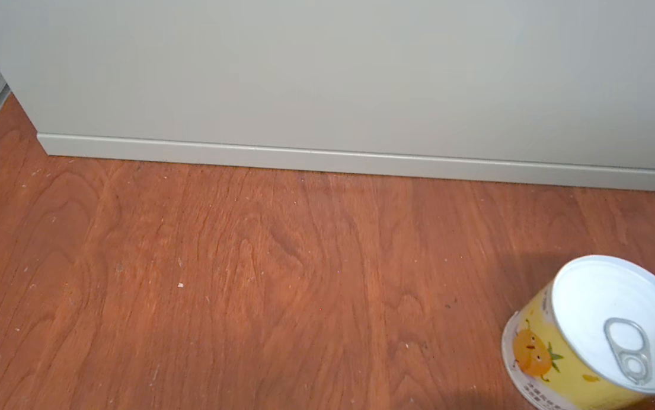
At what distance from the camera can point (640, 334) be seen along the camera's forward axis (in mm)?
217

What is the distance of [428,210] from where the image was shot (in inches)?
13.17

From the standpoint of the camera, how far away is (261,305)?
0.27 meters

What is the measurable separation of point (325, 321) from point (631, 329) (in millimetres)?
173

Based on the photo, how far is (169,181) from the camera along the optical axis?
33.2 cm

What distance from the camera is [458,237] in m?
0.32

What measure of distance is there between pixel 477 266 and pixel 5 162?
39.4 centimetres

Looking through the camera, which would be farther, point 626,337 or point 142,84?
point 142,84

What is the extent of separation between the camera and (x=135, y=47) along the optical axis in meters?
0.27

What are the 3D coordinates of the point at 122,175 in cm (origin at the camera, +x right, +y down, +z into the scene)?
(-17.3, -2.2, 33.3)

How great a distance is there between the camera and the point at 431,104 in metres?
0.30

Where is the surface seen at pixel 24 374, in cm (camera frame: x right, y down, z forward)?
(-19.1, 9.9, 23.0)

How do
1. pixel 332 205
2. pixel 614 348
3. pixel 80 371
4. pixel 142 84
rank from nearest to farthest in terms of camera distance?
pixel 614 348
pixel 80 371
pixel 142 84
pixel 332 205

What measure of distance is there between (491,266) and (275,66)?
8.15 inches

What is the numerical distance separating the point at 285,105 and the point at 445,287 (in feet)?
0.56

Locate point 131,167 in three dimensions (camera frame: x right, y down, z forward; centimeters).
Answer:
(-16.8, -2.8, 33.9)

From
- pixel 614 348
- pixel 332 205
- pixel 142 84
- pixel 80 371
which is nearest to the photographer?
pixel 614 348

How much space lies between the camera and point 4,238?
0.29 m

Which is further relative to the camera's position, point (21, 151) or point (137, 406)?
point (21, 151)

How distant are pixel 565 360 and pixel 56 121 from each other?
38.4 cm

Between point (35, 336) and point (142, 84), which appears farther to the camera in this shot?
point (142, 84)

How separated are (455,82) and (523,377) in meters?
0.18

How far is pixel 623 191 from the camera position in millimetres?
365
